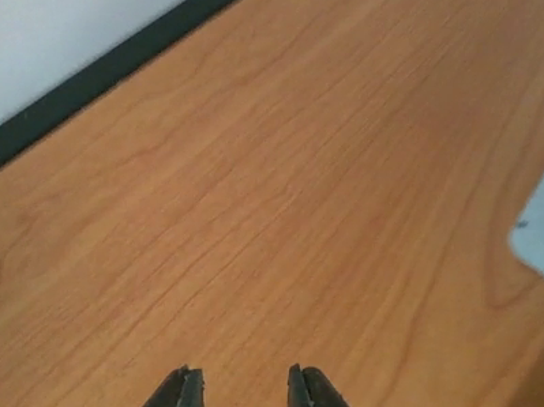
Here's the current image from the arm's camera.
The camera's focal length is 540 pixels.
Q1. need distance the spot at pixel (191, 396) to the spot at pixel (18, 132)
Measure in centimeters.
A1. 21.3 centimeters.

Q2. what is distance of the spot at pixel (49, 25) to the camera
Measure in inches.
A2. 10.0 inches.

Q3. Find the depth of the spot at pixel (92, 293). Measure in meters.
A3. 0.210 meters.

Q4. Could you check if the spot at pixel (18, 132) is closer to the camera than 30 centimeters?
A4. Yes.

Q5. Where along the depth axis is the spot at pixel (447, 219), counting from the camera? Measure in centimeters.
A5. 24.9 centimeters.

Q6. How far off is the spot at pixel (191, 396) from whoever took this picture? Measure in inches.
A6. 3.3 inches.

